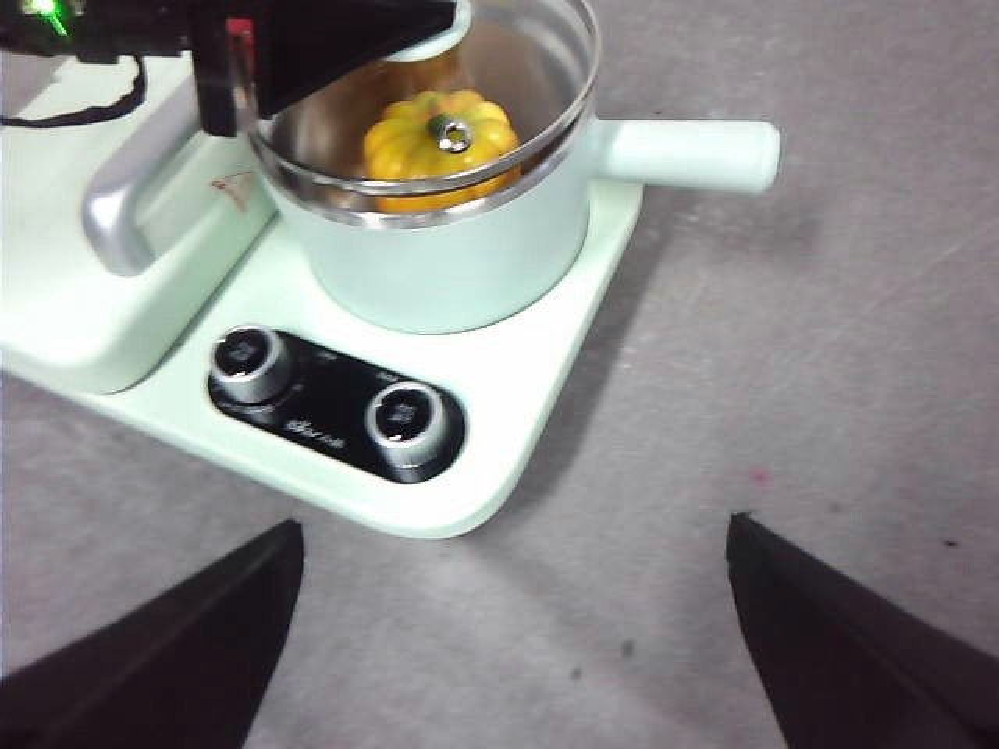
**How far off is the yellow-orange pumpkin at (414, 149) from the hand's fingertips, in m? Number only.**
0.265

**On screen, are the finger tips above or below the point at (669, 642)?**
above

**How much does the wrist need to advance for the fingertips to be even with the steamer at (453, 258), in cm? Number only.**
19.6

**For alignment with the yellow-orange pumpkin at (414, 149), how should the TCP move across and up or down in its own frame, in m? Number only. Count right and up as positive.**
(-0.048, 0.049)

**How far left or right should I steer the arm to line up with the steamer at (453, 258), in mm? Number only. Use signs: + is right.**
-26

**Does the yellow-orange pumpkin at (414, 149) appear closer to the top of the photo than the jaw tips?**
yes

